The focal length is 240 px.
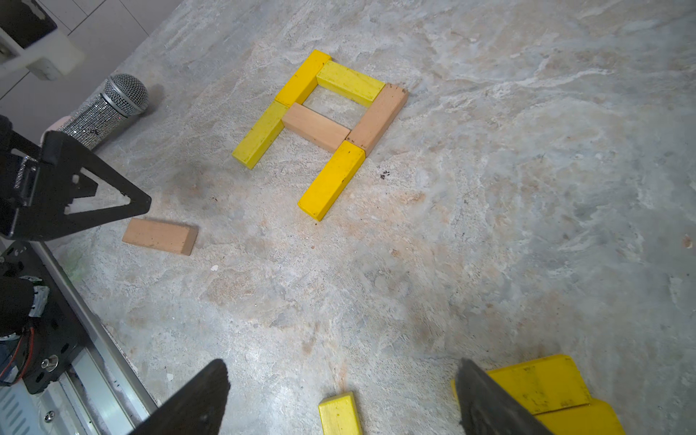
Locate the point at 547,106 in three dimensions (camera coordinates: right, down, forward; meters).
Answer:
(0.230, -0.126, 0.267)

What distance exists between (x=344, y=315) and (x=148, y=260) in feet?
0.828

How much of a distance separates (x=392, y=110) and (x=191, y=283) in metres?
0.299

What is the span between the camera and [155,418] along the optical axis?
6.7cm

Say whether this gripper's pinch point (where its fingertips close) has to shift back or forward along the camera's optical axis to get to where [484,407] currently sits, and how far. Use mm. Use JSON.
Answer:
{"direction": "back", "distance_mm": 21}

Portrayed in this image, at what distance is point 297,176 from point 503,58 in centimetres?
28.3

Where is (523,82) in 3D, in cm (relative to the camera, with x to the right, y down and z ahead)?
(21.5, -15.9, 28.1)

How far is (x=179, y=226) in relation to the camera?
29.4 centimetres

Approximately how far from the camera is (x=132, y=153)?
36.7 centimetres

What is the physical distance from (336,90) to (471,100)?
16.5 centimetres

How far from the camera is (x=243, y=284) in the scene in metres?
0.269

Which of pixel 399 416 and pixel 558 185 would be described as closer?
pixel 399 416

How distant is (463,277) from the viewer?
0.230 meters

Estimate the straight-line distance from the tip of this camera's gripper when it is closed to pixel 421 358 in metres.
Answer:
0.152

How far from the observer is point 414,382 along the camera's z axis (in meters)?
0.212

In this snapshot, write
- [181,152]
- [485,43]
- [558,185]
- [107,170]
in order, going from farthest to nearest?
[181,152] → [485,43] → [558,185] → [107,170]

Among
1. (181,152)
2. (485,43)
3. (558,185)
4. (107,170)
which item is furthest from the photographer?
(181,152)

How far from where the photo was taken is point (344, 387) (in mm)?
220

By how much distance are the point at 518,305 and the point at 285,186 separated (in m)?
0.264

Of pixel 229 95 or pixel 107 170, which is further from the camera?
pixel 229 95

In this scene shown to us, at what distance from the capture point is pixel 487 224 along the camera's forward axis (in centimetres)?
24.0

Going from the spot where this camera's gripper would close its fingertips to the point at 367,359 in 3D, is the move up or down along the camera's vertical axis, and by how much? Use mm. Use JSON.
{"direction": "down", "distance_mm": 60}

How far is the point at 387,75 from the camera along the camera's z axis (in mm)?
322

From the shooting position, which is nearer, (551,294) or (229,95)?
(551,294)

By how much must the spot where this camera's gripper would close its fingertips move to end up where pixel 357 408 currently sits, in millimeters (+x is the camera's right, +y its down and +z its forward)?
(17, 95, 119)

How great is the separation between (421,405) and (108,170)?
0.321 metres

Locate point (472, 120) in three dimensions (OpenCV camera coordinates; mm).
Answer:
(155, -117, 278)
